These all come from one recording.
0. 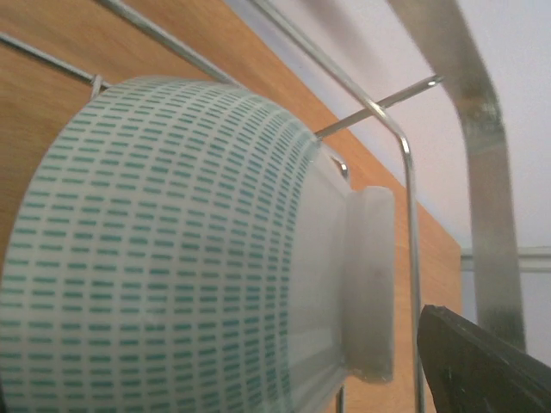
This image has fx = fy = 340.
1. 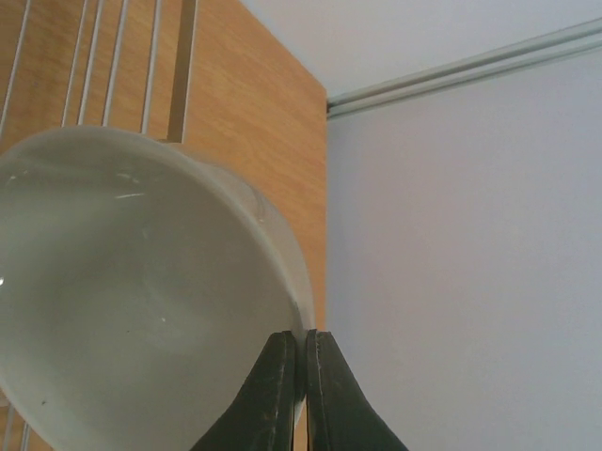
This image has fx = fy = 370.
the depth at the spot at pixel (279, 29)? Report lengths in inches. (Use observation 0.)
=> 8.0 in
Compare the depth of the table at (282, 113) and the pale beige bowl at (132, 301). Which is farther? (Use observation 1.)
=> the table
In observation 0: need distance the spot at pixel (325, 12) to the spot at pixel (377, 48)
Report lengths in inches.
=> 1.6 in
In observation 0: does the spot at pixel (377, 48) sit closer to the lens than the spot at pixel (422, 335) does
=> no
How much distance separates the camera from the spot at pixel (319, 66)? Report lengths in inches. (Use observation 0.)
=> 8.6 in
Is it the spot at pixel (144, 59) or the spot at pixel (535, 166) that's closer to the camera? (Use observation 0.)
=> the spot at pixel (144, 59)
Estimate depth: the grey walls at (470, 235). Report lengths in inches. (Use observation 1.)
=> 20.7 in
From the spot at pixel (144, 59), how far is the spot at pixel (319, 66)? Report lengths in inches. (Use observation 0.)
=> 4.7 in
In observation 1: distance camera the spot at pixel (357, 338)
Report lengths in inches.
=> 22.9 in
